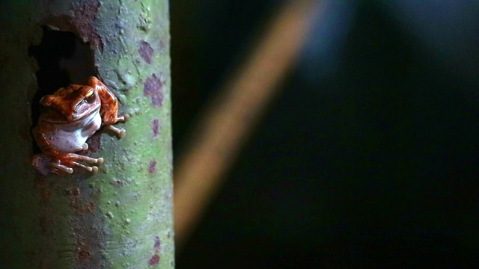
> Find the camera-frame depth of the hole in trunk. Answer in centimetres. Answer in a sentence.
Its depth is about 25.5 cm.
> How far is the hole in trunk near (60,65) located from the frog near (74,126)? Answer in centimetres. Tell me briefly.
~2.2 cm
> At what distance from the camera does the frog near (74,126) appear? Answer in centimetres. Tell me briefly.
Roughly 25.1 cm from the viewpoint.
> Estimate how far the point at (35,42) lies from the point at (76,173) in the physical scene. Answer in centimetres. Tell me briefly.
Roughly 4.7 cm.
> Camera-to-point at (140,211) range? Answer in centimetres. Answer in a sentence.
I'd estimate 27.3 cm.
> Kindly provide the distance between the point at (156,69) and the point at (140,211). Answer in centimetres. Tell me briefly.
roughly 5.2 cm
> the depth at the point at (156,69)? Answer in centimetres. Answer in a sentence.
I'd say 27.6 cm.
